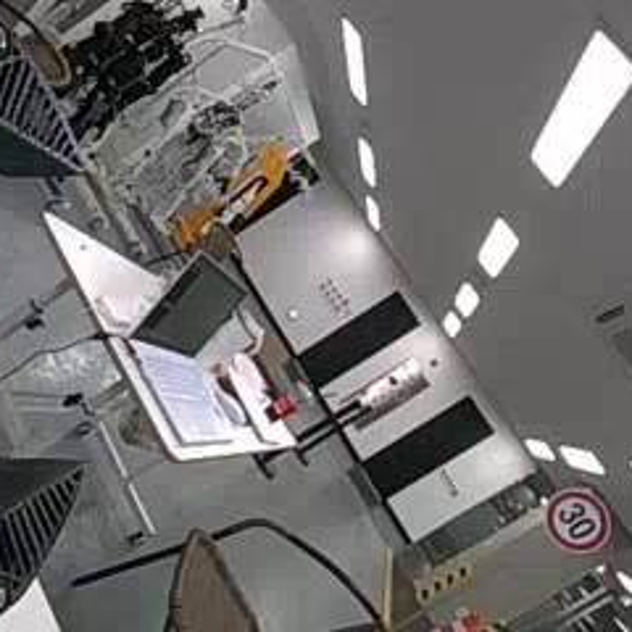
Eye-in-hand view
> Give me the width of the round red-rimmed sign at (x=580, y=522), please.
0.50 meters
